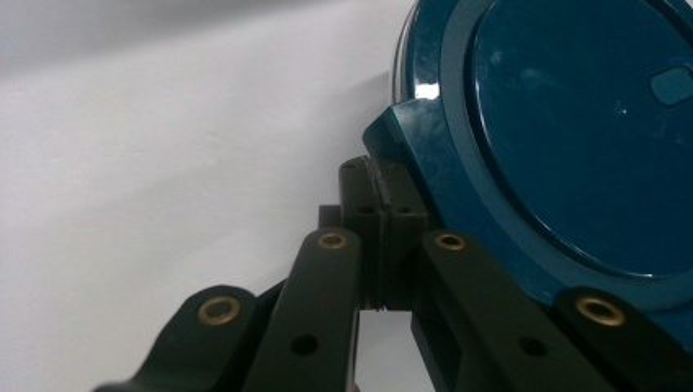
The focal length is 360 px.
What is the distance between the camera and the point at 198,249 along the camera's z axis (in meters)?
0.136

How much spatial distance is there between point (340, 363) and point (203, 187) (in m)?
0.112

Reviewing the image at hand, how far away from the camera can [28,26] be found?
14.0 centimetres

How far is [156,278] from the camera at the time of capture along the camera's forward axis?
130mm

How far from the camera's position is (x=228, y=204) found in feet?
0.470

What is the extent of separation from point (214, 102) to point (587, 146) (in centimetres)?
13.9

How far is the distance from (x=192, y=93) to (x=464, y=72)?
0.111 m

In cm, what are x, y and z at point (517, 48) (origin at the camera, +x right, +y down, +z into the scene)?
(5.2, -4.5, 10.7)

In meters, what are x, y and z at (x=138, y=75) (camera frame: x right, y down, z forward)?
(-0.087, -0.050, 0.146)

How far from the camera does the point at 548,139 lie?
0.103m

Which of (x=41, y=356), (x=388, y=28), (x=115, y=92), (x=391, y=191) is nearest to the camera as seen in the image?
(x=391, y=191)

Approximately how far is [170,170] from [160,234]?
0.083 ft

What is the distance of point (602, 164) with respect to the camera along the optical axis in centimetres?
10.5

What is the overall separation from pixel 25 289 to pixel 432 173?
0.456 feet

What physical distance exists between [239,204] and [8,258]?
7.7 cm

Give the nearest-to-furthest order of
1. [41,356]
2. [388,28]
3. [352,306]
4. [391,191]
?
1. [352,306]
2. [391,191]
3. [41,356]
4. [388,28]

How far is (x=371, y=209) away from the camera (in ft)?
0.282

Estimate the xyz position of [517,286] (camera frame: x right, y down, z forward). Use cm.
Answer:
(3.1, 1.6, 6.4)

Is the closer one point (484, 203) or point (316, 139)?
point (484, 203)

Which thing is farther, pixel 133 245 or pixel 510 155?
pixel 133 245

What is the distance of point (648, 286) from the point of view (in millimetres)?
100

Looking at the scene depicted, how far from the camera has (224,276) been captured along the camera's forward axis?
0.447ft

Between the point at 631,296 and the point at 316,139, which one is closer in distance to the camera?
the point at 631,296
